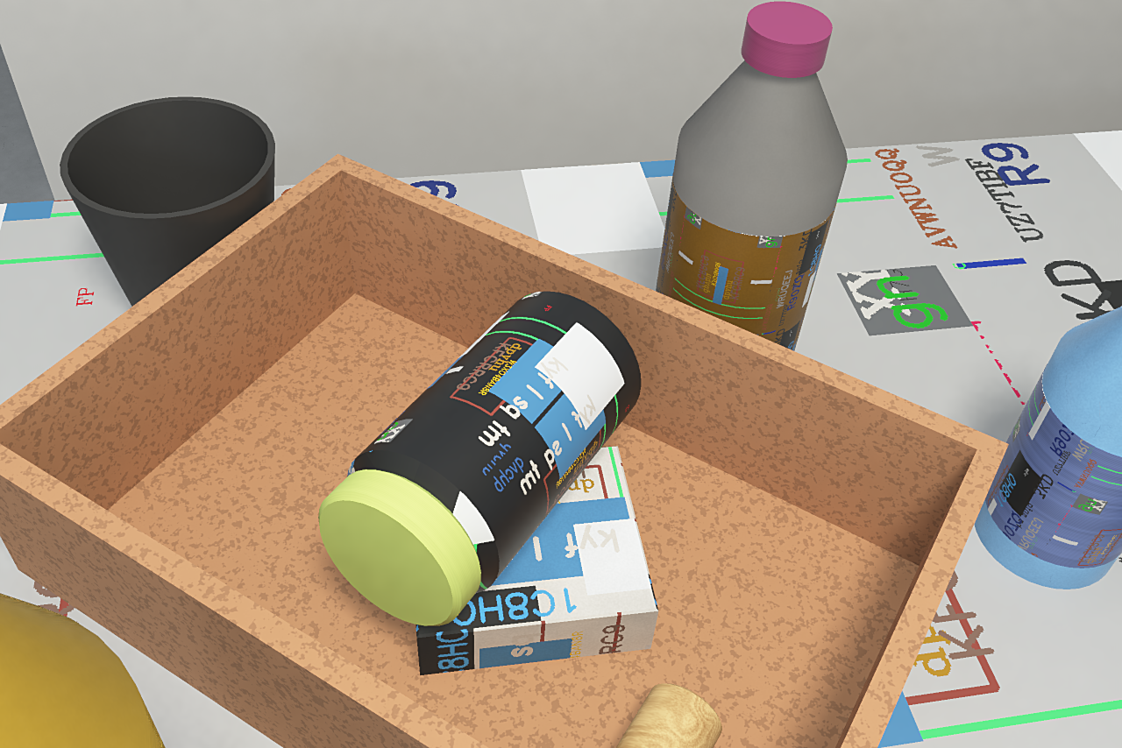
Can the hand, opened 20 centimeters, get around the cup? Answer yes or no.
Yes.
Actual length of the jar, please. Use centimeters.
13.2 centimeters.
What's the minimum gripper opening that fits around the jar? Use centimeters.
6.0 centimeters.
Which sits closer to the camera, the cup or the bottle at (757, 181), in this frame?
The bottle.
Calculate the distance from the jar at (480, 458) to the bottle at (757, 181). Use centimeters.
14.6 centimeters.
